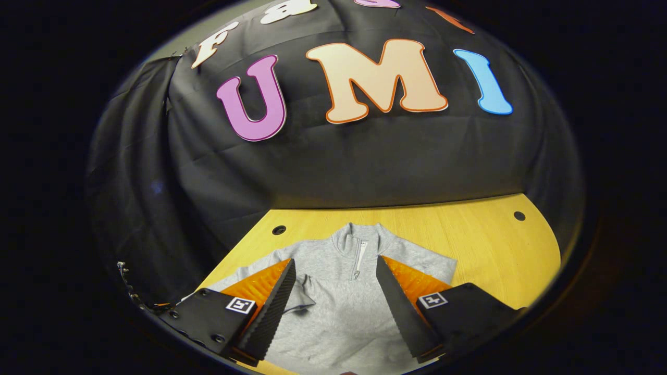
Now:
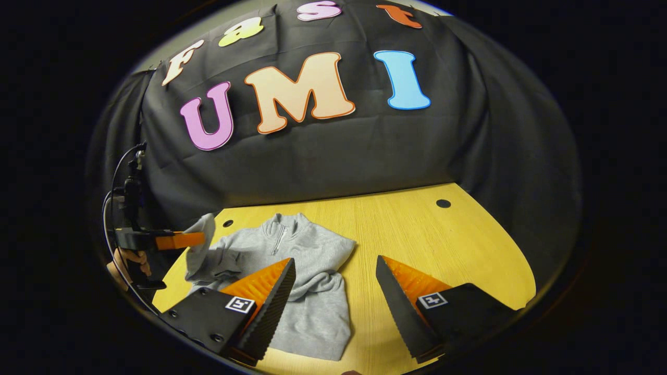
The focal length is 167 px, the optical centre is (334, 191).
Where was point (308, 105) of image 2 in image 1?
[396, 93]
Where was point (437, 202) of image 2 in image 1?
[515, 214]
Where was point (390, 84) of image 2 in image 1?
[476, 84]
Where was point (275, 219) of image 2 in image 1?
[348, 230]
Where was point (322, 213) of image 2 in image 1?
[403, 224]
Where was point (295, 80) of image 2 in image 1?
[377, 61]
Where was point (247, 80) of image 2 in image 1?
[309, 54]
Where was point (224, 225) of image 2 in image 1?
[274, 231]
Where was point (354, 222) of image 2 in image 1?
[443, 236]
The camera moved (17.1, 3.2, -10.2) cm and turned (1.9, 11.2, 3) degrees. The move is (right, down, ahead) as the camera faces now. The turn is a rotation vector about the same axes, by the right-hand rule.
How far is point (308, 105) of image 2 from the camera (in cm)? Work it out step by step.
In image 1: (396, 93)
Lens distortion: too large to triangulate
Depth by eye ≈ 51.1 cm
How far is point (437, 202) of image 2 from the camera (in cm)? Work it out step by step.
In image 1: (515, 214)
Lens distortion: too large to triangulate
Depth by eye ≈ 52.4 cm
